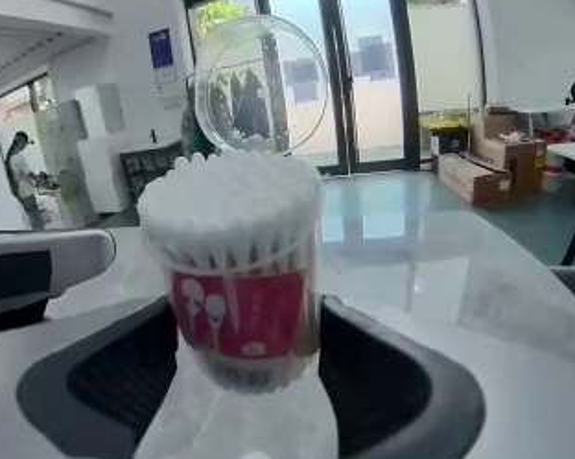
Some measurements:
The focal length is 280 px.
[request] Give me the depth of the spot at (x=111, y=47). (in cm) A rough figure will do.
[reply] Approximately 254 centimetres.
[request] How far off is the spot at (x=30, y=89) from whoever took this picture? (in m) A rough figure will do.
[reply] Approximately 3.09 metres.
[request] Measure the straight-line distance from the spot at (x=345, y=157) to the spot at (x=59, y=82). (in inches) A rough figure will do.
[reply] Approximately 163 inches.
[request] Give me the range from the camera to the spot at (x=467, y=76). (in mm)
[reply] Approximately 2616 millimetres.
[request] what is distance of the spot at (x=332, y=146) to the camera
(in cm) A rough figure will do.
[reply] Approximately 317 centimetres.
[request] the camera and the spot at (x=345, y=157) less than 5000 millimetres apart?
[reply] Yes.
